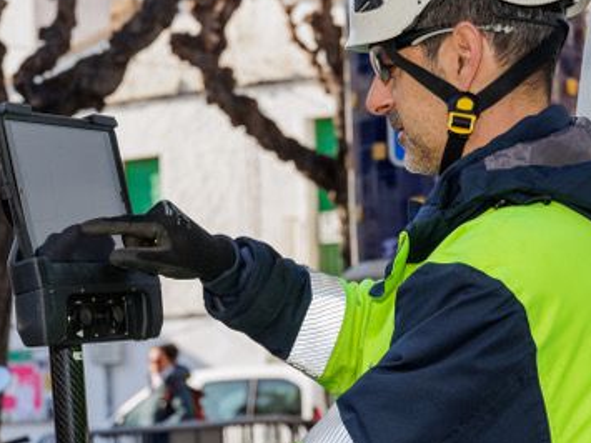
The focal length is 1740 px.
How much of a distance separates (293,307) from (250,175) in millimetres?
25776

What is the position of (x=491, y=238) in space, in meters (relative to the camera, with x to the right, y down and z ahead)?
(0.24, 0.02, 2.14)

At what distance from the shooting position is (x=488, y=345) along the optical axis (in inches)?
80.9

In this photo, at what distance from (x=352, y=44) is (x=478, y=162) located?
391mm

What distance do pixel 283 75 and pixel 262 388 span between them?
34.9 feet

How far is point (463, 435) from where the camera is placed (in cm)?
205

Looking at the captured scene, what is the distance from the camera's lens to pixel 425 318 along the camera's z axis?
83.1 inches

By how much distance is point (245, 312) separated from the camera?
114 inches

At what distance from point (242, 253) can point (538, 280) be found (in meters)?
0.85

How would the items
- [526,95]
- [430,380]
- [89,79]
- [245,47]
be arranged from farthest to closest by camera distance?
[245,47] → [89,79] → [526,95] → [430,380]

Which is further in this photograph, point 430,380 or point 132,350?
point 132,350

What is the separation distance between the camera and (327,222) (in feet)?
90.9

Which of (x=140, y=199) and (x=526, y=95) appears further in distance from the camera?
(x=140, y=199)

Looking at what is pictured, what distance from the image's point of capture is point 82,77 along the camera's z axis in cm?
1147

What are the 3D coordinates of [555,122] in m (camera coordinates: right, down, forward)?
(0.36, -0.14, 2.39)

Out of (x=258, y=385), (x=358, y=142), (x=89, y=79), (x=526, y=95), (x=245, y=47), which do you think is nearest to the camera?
(x=526, y=95)

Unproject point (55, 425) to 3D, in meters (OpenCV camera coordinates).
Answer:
(-0.35, 0.30, 2.51)

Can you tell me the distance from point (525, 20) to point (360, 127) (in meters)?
7.19

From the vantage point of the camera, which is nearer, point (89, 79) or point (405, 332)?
point (405, 332)

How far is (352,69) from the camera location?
32.3 ft

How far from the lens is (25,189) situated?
2572 mm

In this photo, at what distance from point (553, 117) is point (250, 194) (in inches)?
1032

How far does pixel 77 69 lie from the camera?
11511mm
